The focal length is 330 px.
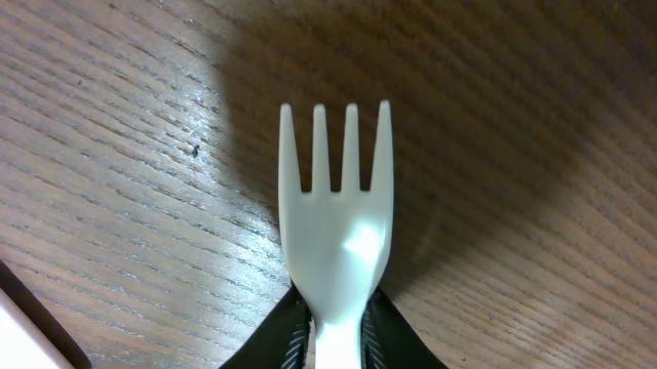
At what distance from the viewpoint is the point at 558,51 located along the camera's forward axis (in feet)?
0.202

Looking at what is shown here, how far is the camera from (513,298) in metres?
0.096

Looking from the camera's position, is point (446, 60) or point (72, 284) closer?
point (446, 60)

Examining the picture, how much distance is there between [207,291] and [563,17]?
103 millimetres

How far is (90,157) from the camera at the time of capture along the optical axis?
0.072 metres

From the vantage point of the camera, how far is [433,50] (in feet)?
0.202

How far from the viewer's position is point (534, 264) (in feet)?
0.292

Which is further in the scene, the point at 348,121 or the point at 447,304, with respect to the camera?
the point at 447,304

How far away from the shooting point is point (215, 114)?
2.66 inches

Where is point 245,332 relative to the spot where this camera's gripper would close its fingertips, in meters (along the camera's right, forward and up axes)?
(-0.026, 0.008, -0.012)

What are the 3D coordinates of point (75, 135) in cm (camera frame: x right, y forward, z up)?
(-5.4, 7.0, 1.0)

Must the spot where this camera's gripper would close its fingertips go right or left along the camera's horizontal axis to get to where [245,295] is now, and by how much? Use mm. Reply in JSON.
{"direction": "left", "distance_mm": 23}

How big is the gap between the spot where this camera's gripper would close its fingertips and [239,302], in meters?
0.026

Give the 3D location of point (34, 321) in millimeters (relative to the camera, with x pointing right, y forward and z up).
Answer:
(-90, 100, -41)

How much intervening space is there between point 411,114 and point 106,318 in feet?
0.348

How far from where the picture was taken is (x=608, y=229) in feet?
0.271

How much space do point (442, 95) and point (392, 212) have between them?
0.027 metres

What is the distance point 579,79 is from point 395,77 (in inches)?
1.41

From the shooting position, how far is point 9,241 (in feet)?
0.278

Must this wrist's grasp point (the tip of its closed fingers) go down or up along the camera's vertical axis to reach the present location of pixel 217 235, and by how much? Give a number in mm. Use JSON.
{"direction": "up", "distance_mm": 21}

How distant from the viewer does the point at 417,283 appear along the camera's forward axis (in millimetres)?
92

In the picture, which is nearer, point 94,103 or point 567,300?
point 94,103

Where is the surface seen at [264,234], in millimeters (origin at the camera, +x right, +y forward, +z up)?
(-17, 83, -12)

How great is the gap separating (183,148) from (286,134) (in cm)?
2.3

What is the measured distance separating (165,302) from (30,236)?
0.124ft
